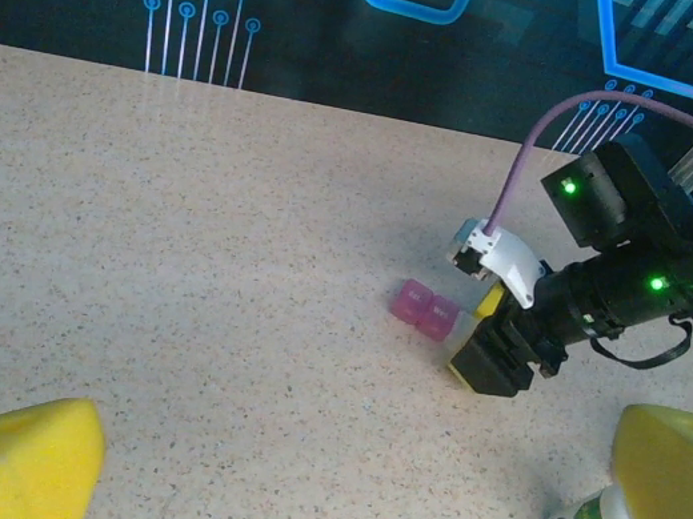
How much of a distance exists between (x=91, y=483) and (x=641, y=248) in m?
0.35

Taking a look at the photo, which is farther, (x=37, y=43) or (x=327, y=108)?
(x=327, y=108)

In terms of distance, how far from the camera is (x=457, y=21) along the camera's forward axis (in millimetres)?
629

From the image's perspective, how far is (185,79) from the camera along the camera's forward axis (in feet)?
2.05

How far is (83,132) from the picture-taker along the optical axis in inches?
20.17

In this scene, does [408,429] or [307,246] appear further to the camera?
[307,246]

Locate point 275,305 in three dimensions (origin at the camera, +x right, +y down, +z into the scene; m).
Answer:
(-0.062, 0.040, 0.456)

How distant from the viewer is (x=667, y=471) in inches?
3.13

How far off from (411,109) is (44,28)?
45.3cm

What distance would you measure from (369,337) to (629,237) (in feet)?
0.74

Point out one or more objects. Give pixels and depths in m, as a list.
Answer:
- box (424,309): 0.476 m

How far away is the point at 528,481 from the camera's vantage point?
1.403 ft

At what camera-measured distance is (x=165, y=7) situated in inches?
21.95

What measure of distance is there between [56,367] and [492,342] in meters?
0.32

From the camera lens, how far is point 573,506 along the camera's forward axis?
38.3cm

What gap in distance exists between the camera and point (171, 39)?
0.58 m

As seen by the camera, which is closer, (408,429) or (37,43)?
(408,429)

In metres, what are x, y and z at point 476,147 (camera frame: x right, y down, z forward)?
(0.189, -0.164, 0.748)
